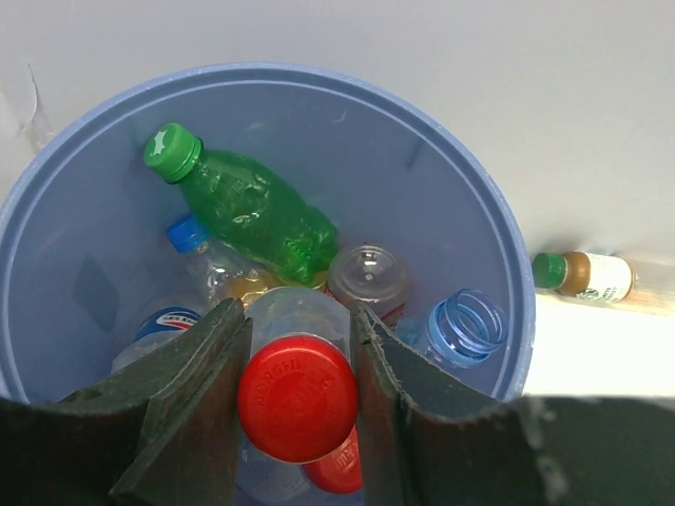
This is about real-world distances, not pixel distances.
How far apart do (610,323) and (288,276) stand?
434 millimetres

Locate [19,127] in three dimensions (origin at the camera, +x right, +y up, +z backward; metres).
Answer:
(-0.284, 0.113, -0.390)

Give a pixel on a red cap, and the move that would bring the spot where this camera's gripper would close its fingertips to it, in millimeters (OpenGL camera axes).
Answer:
(297, 396), offset (4, -14, 47)

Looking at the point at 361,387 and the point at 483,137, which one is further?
the point at 483,137

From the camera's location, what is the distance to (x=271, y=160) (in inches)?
11.12

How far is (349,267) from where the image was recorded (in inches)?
10.74

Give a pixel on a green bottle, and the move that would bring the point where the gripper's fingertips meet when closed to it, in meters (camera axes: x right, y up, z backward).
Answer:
[253,205], offset (-0.035, 0.047, -0.114)

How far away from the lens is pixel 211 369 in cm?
9.2

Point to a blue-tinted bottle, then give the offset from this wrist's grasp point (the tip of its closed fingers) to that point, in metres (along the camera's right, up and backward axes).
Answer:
[464,325], offset (0.069, -0.013, -0.056)

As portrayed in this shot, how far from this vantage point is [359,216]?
295mm

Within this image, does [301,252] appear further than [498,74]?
No

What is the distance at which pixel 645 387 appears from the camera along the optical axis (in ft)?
1.662

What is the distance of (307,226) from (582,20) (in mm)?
216

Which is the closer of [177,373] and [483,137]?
[177,373]

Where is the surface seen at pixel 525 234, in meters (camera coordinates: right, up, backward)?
(0.205, 0.020, -0.510)

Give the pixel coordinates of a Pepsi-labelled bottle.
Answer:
(169, 319)

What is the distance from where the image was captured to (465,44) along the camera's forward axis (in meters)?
0.313

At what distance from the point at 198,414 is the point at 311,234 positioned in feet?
0.688

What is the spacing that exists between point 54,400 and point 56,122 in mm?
293

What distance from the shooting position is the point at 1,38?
31.7cm

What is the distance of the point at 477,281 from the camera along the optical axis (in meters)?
0.233
